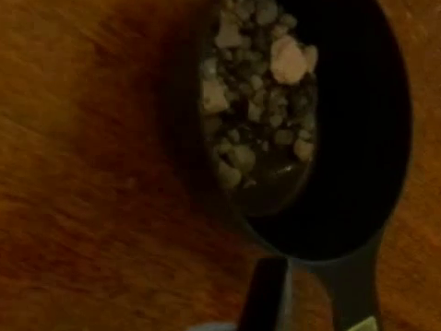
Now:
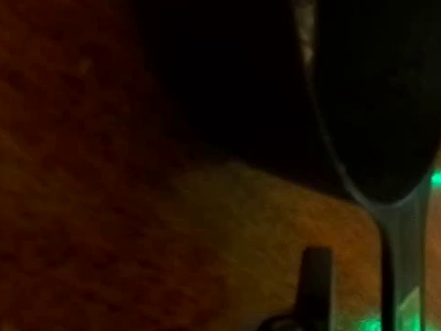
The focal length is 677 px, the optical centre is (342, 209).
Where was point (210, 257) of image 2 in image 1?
[229, 291]
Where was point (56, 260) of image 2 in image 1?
[112, 294]
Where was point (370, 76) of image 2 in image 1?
[351, 162]
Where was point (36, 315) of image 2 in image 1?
[99, 325]
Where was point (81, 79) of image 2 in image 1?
[126, 190]
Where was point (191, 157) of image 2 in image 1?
[210, 227]
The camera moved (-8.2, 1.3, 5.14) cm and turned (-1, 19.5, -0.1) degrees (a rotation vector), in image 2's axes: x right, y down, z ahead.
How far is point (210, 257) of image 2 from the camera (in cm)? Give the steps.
Match in image 1: (229, 291)
Lens distortion: small
Corrected for the turn = (229, 291) rotated by (1, -19.5, 0.1) degrees = (-33, 288)
Shift in x = -33 - 210 = -243 px
Pixels from centre = -33 - 342 = -375 px
Depth = (focal length * move right - pixels from centre * move ahead) / shift = (677 * (-8.2) - (-375) * 5.14) / (-243) = (-5551.4 - (-1927.5)) / (-243) = -3623.9 / (-243) = 14.9 cm
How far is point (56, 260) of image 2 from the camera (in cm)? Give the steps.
Match in image 1: (112, 294)
Lens distortion: small
Corrected for the turn = (112, 294) rotated by (1, -19.5, 0.1) degrees = (-191, 297)
Shift in x = -191 - 56 = -247 px
Pixels from centre = -191 - 342 = -533 px
Depth = (focal length * move right - pixels from centre * move ahead) / shift = (677 * (-8.2) - (-533) * 5.14) / (-247) = (-5551.4 - (-2739.62)) / (-247) = -2811.78 / (-247) = 11.4 cm
